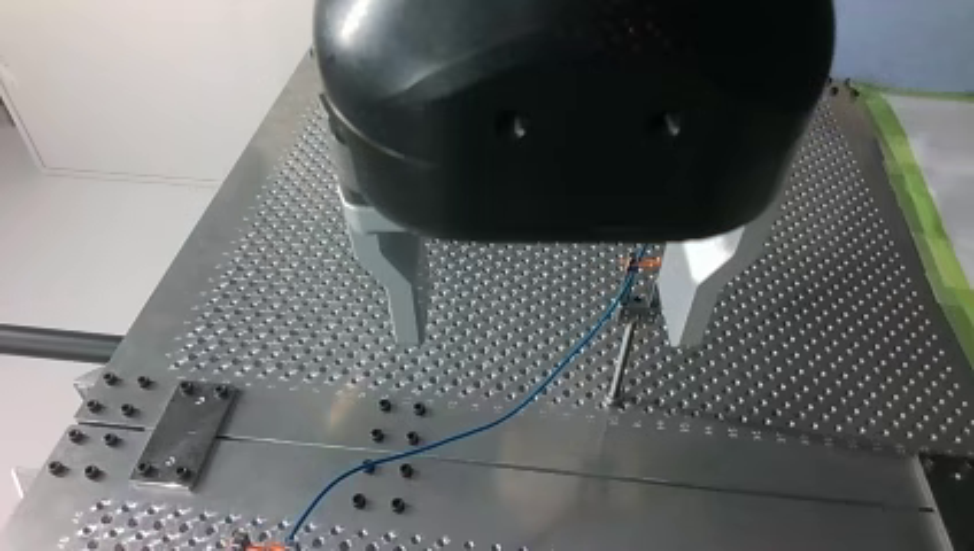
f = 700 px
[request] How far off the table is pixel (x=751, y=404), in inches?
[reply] 0.0 in.
